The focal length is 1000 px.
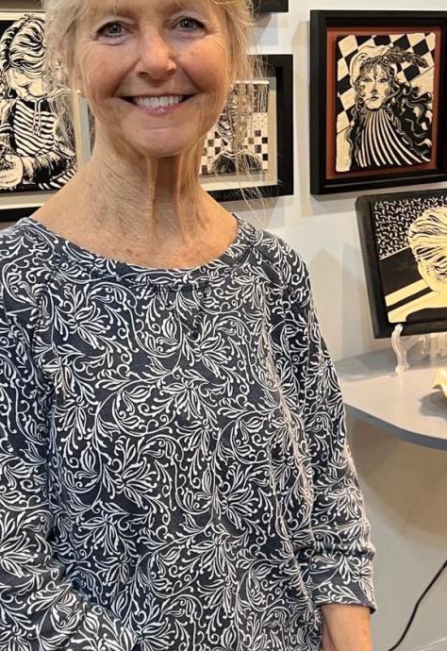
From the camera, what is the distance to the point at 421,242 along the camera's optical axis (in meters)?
1.89

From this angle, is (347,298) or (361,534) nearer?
(361,534)

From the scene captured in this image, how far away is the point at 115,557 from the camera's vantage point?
99 cm

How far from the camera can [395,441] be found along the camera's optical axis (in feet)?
6.75

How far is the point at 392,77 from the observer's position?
1.89 m

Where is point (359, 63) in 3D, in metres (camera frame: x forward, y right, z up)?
(1.85, 0.25, 0.48)

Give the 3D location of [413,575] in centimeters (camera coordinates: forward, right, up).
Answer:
(215, 41, -54)

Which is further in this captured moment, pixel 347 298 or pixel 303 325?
pixel 347 298

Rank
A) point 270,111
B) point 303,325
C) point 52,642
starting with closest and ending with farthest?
1. point 52,642
2. point 303,325
3. point 270,111

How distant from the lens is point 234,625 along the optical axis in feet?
3.35

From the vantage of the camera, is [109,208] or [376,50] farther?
[376,50]

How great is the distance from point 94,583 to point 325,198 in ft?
3.53

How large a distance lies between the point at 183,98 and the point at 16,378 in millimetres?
320

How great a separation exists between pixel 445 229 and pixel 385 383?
34 centimetres

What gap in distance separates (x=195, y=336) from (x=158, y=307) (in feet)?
0.16

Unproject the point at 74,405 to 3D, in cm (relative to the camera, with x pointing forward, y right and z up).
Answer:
(96, -14, -8)

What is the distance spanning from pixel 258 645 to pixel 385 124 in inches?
45.0

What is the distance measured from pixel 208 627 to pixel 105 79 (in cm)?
55

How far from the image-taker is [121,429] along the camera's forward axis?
97 cm

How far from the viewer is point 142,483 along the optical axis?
0.97m

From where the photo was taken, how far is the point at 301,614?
1115mm

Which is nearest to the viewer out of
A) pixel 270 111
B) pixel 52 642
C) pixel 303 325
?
pixel 52 642

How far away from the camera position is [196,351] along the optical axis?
1.02 meters
